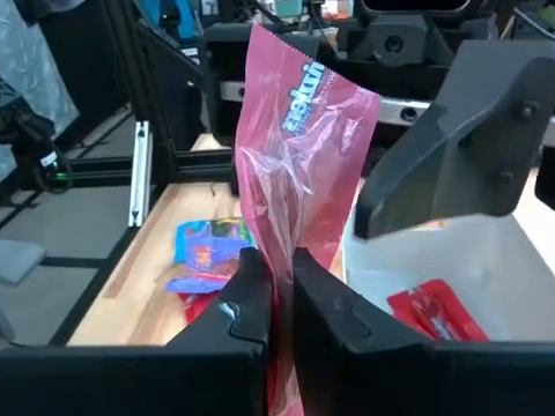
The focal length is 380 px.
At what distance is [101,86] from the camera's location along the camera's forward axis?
3094 mm

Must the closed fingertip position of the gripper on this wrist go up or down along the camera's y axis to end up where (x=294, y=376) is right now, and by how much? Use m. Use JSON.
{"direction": "down", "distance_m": 0.025}

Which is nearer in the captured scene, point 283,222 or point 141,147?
point 283,222

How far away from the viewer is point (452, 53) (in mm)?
152

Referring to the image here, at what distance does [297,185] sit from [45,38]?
308.3 cm

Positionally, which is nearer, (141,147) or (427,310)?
(427,310)

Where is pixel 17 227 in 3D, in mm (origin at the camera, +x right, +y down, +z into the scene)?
(-1493, 110, 2036)

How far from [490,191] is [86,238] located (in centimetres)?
205.6

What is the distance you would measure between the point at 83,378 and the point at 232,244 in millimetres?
398

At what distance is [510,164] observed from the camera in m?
0.13

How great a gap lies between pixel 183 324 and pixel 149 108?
31.5cm

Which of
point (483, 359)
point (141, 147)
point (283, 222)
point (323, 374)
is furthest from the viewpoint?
point (141, 147)

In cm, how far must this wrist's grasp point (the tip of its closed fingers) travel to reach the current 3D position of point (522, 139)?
8.5

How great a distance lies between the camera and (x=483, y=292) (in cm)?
35.0

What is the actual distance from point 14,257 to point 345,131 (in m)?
0.77

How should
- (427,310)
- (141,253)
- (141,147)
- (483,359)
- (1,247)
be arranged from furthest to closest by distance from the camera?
(1,247) > (141,147) > (141,253) > (427,310) > (483,359)

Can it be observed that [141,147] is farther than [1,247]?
No

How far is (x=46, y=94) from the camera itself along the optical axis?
8.198 ft

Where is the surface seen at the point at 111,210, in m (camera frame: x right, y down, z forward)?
(-0.957, 0.016, 2.093)

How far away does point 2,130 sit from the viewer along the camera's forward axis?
506 mm

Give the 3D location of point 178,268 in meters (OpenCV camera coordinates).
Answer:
(-0.113, 0.069, 0.419)

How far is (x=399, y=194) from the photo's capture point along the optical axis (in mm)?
98

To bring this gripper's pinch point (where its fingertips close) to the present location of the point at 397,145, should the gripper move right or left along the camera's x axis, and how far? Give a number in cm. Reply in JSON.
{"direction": "right", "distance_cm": 3.1}

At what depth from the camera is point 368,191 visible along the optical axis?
9.5 centimetres

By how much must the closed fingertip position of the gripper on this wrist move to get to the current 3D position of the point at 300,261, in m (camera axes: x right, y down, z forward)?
(0.004, -0.004, -0.013)

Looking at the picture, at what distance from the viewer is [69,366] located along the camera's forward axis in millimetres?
33

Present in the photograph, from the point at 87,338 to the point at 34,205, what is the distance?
2.33m
